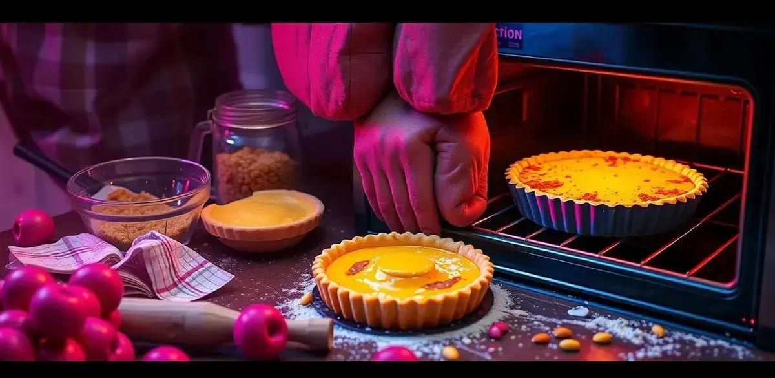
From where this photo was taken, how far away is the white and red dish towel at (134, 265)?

about 5.4 feet

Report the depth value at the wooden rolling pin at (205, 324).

about 4.8 feet

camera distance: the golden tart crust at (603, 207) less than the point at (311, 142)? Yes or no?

yes

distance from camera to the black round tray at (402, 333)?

about 5.0 feet

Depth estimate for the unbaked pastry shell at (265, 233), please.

about 5.7 feet

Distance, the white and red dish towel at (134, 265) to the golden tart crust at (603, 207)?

about 1.9 feet

